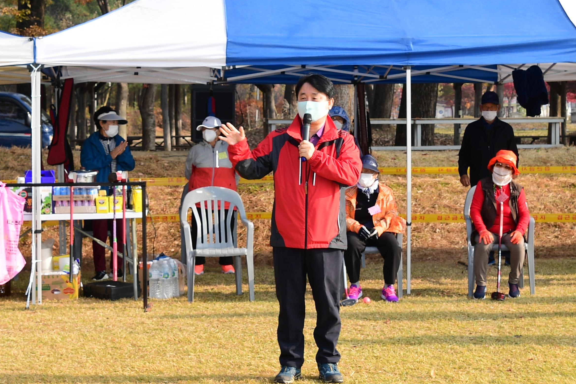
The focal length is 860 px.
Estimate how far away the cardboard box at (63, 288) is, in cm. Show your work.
Opposite edges: (41, 286), (80, 286)
True size ≈ 35.5 cm
Size in pixels = 80 - 41 = 39 px
Distance = focal length * true size / size in pixels = 860 * 35.5 / 39 = 782.8 cm
